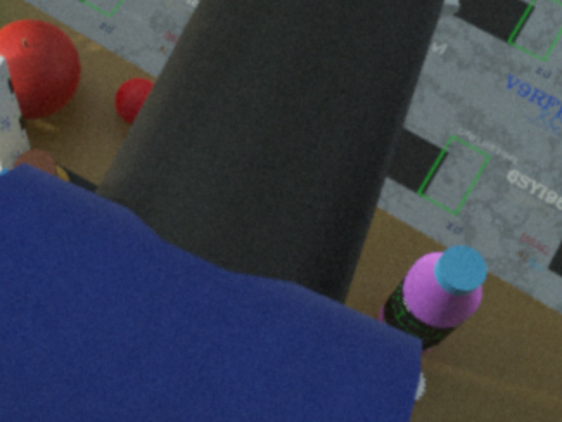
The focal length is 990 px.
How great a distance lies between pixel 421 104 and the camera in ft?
5.374

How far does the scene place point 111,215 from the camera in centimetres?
26.3

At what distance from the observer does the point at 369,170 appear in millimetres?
309

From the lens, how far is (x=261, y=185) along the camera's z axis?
0.905 ft

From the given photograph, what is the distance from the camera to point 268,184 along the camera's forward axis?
0.277m

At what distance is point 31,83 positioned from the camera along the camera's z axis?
762 millimetres

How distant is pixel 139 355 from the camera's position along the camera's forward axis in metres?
0.229
